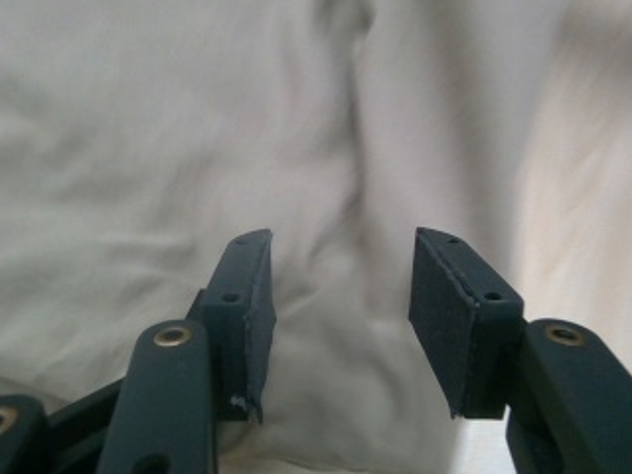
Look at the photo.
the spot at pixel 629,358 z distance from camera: 17.7 centimeters.
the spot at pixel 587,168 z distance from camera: 23.0 centimeters.
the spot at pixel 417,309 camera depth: 9.9 centimeters.
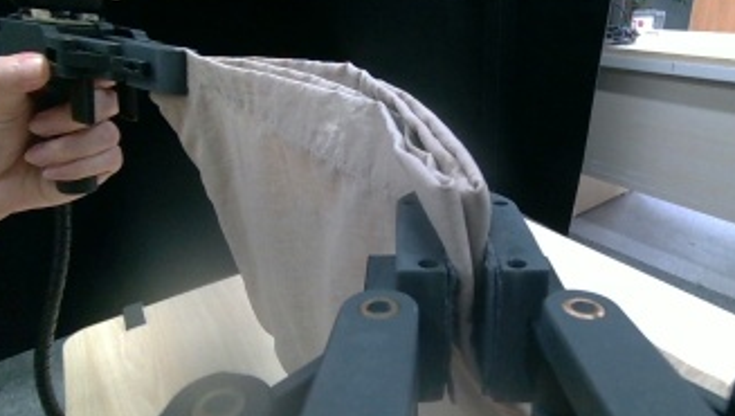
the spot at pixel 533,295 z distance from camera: 7.7 centimeters.
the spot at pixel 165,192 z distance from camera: 146.6 centimeters.
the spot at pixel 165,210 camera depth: 148.6 centimeters.
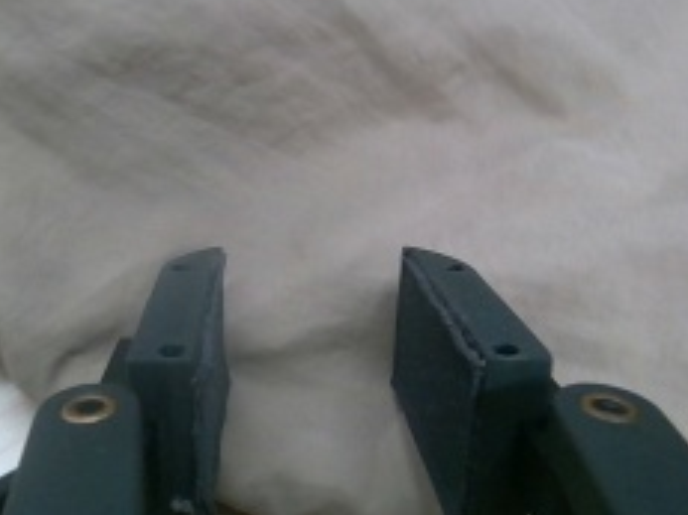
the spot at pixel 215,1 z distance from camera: 12.5 centimeters.
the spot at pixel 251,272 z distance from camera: 10.0 centimeters.
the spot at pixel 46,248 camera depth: 9.1 centimeters.
